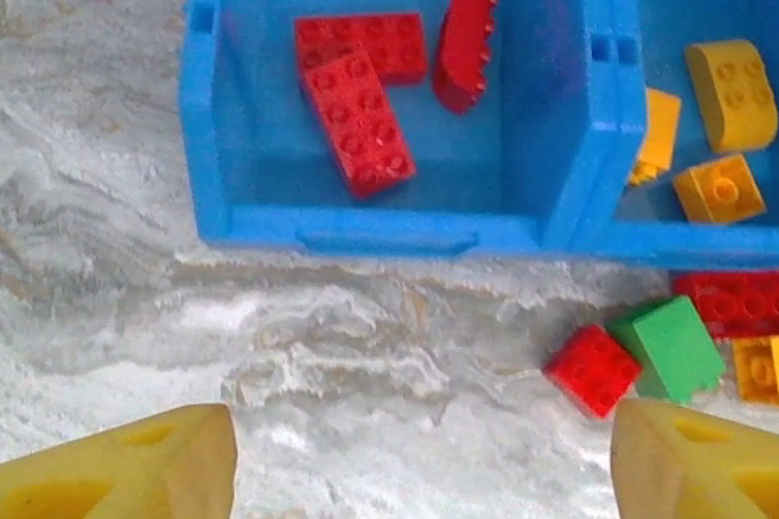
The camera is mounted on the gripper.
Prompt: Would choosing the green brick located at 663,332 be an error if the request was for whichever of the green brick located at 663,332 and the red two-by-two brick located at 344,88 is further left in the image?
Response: Yes.

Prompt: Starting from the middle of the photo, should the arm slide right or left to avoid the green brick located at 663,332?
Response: Left.

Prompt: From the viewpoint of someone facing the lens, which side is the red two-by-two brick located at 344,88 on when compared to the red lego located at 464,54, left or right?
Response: Right.

